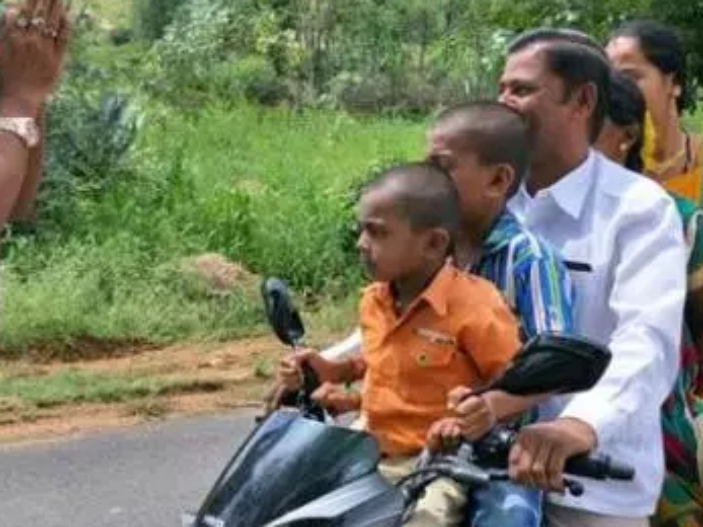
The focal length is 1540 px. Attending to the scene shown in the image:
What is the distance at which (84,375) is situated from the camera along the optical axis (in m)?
8.02

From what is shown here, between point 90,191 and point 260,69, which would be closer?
point 90,191

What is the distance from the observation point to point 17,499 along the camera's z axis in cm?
604

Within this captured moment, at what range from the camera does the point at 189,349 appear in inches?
349

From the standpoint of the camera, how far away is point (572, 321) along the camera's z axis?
110 inches

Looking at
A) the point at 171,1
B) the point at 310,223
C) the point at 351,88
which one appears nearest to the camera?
the point at 310,223

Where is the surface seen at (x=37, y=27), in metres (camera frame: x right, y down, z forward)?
(-0.52, -0.39, 2.55)

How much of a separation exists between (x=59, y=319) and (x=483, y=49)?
13.7 meters

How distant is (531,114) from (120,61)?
20.5 metres

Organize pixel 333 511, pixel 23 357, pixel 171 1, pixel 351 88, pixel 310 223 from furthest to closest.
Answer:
pixel 171 1
pixel 351 88
pixel 310 223
pixel 23 357
pixel 333 511

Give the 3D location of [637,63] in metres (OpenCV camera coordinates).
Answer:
(0.72, -0.50, 3.90)

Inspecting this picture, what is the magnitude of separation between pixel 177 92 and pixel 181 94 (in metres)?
0.09

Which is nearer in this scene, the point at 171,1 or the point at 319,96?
the point at 319,96

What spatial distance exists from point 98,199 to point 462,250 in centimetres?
856

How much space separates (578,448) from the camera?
8.17 ft

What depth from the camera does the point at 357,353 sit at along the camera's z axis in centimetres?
321

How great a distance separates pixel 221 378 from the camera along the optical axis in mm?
8110

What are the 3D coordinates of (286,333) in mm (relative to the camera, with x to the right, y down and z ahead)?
(-131, 142, 3114)

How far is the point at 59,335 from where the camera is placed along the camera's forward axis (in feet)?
28.8

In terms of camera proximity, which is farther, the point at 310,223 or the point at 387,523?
the point at 310,223

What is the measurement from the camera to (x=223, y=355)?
8.69 metres

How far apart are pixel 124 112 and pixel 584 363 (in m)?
9.75

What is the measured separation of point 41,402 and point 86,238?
3.13m
